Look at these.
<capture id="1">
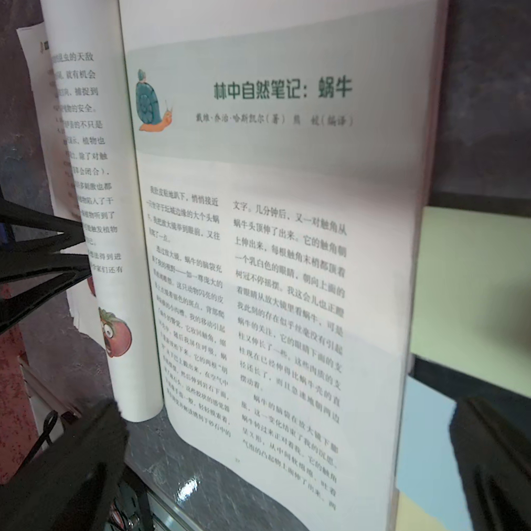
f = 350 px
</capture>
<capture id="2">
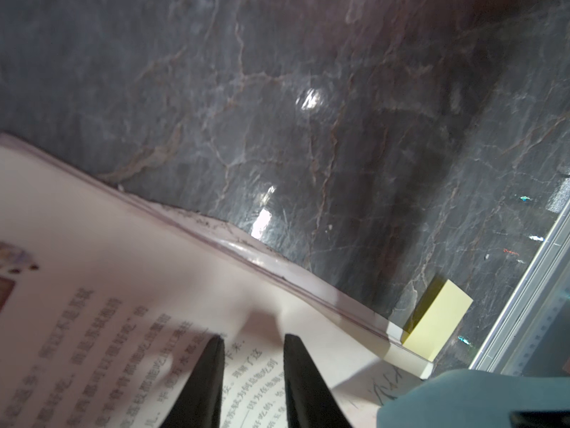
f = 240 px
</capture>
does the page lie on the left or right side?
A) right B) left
B) left
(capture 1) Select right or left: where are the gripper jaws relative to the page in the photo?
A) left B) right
B) right
